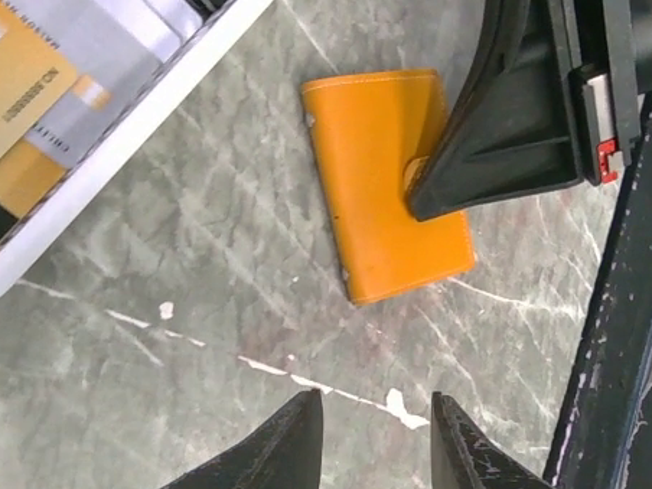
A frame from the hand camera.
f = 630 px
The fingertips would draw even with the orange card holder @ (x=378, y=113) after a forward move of 19.1cm.
